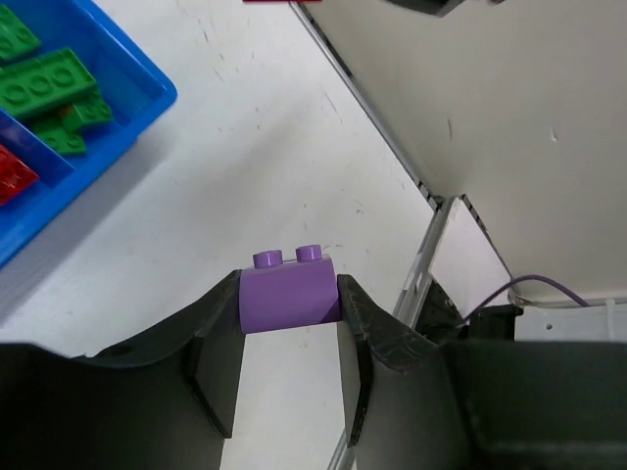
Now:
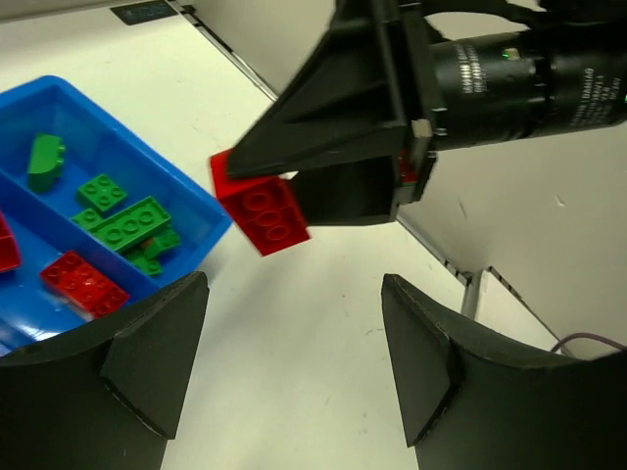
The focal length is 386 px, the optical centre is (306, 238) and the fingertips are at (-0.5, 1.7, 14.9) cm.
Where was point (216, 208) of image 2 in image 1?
[155, 77]
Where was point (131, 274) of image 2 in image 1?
[39, 149]
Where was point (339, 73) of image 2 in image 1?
out of view
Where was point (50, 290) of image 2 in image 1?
out of view
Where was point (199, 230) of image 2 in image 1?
[136, 104]
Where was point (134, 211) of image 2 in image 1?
[47, 65]
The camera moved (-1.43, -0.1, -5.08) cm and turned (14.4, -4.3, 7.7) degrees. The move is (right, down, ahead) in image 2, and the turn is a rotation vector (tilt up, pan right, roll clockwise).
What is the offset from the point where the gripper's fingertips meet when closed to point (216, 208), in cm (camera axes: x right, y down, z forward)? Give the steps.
In image 1: (155, 77)
Lens distortion: small
Without the rotation = (155, 77) rotated by (-14.4, 4.3, -7.7) degrees = (183, 202)
Shift in x = 183 - 216 = -33 px
Pixels from centre = 183 - 306 = -123 px
Depth = (focal length × move right - pixels from centre × move ahead) / shift = (386 × (-1.43) - (-123) × (-5.08)) / (-33) = (-551.98 - 624.84) / (-33) = -1176.82 / (-33) = 35.7 cm
Right of the camera = (x - centre x) × depth / focal length = (216 - 306) × 35.7 / 386 = -8.3 cm
Down from the camera = (y - centre y) × depth / focal length = (208 - 238) × 35.7 / 386 = -2.8 cm
From the fingertips = (right, down, depth) - fingertips = (-8.3, -2.8, 35.7) - (-0.5, 1.7, 14.9) = (-7.8, -4.5, 20.8) cm
Between the fingers? no
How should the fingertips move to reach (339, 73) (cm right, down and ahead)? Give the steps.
In image 1: out of view, so can't triangulate
Estimated depth ≈ 17.6 cm
Right of the camera = (x - centre x) × depth / focal length = (339 - 306) × 17.6 / 386 = 1.5 cm
Down from the camera = (y - centre y) × depth / focal length = (73 - 238) × 17.6 / 386 = -7.5 cm
From the fingertips = (right, down, depth) - fingertips = (1.5, -7.5, 17.6) - (-0.5, 1.7, 14.9) = (2.0, -9.2, 2.7) cm
Between the fingers? no
